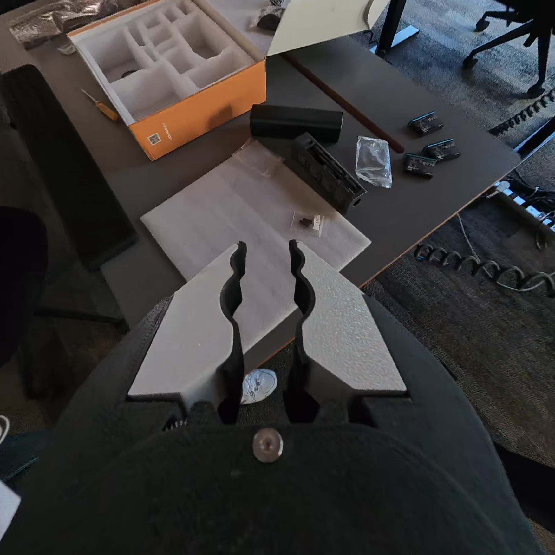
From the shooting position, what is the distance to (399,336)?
8.0 centimetres

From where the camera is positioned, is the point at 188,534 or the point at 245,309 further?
the point at 245,309

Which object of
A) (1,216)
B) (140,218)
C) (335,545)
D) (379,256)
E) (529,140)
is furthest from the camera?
(529,140)

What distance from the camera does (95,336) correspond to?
1.10m

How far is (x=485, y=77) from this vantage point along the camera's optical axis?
4.896 feet

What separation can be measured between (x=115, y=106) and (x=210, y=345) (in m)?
0.57

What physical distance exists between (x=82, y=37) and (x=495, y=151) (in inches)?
34.87

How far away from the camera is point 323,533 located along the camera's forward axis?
4.2 cm

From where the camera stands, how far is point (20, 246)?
28.74 inches

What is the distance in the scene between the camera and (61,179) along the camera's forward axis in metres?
0.47

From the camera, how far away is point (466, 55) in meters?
1.56

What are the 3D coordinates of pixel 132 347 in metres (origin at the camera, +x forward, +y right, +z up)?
(0.075, -0.043, -0.020)

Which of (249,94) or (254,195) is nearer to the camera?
(254,195)

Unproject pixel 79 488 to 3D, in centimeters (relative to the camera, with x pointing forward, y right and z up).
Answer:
(4.8, -3.7, -3.9)

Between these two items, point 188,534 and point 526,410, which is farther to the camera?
point 526,410

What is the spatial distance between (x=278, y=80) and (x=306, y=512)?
725 millimetres

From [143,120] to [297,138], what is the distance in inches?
10.77

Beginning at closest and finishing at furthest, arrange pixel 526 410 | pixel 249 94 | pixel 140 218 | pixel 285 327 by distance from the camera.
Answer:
pixel 285 327
pixel 140 218
pixel 249 94
pixel 526 410

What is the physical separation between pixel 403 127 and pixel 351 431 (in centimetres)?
62.4

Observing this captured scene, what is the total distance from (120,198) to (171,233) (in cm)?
13.8

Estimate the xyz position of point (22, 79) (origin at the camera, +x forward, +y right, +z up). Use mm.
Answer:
(572, -604, 468)

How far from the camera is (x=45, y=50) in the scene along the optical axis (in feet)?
2.07

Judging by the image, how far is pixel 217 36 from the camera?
20.64 inches
